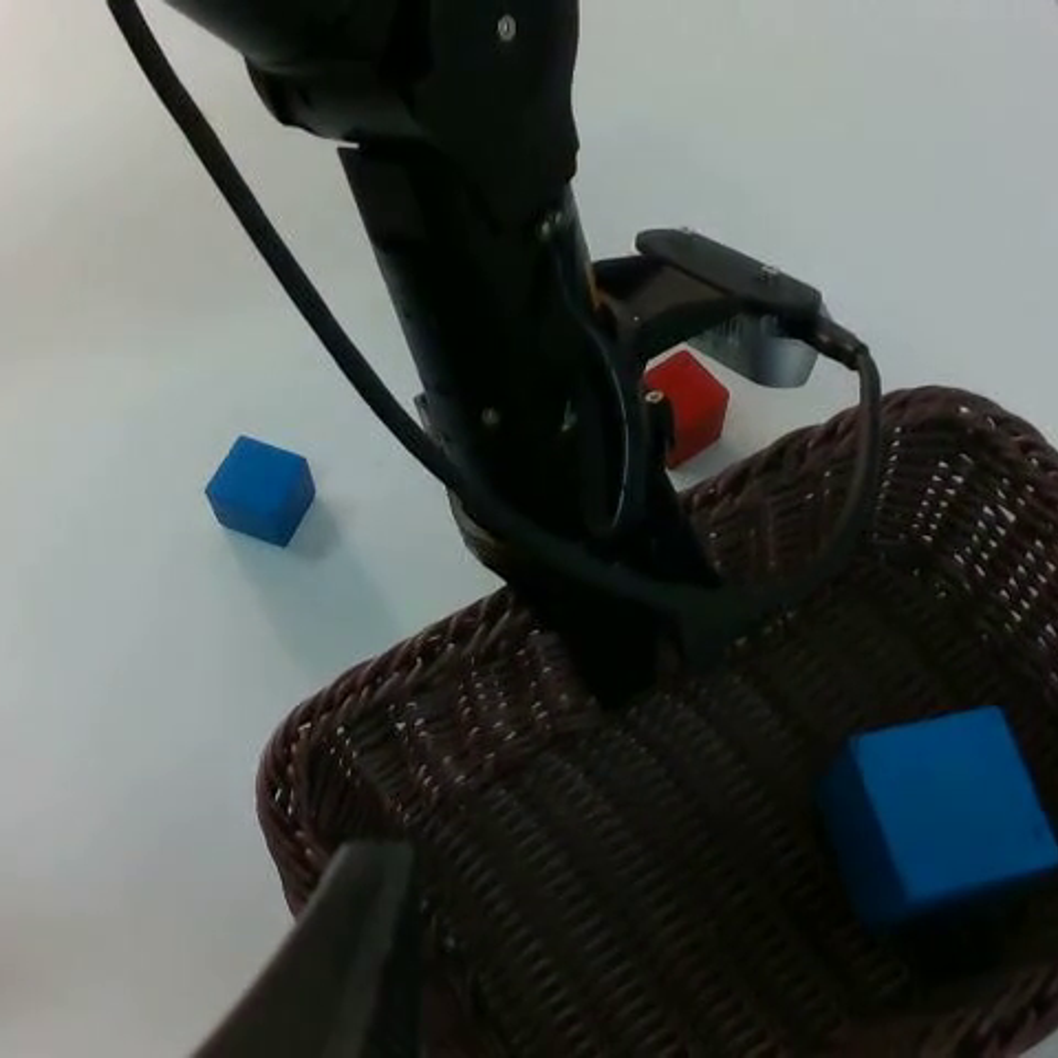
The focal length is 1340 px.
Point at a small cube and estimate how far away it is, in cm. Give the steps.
Location: (940, 825)
Edge pixels: (834, 845), (1032, 783)
Size in the image = √((1032 − 834)² + (845 − 783)²) = 207 px
True size ≈ 6.6 cm
Depth = focal length × true size / size in the image = 1340 × 6.6 / 207 = 42.7 cm
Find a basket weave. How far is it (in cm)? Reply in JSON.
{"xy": [635, 898], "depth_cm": 45.0}
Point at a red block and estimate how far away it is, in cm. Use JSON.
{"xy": [699, 397], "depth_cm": 52.4}
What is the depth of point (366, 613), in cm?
51.4
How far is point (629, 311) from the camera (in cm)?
38.0
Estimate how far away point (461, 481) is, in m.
0.360
